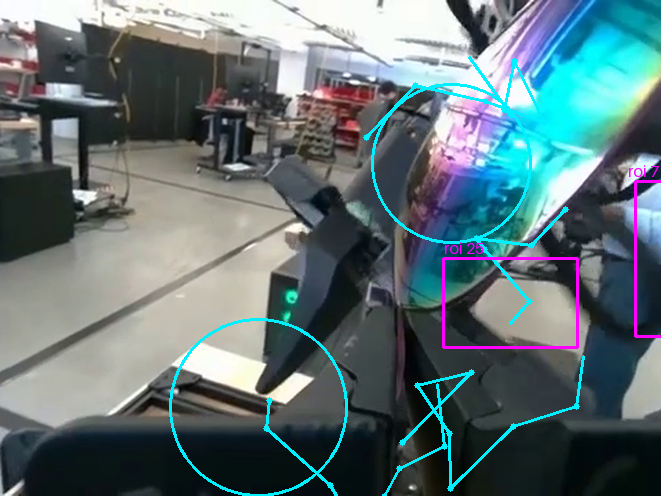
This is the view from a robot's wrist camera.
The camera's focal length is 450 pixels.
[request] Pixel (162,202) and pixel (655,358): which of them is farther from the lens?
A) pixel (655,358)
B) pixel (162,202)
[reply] B
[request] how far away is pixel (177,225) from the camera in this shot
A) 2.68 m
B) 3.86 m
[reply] B
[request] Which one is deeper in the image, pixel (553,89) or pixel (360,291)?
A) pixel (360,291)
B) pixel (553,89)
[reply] A
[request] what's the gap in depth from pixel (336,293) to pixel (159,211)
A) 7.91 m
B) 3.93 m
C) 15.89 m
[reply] B
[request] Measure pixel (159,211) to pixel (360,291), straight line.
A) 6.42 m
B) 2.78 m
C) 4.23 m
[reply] C
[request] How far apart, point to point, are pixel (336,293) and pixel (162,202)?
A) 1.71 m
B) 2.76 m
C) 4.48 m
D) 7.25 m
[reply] C
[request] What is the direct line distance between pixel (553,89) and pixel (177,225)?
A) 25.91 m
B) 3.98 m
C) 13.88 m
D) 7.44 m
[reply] B
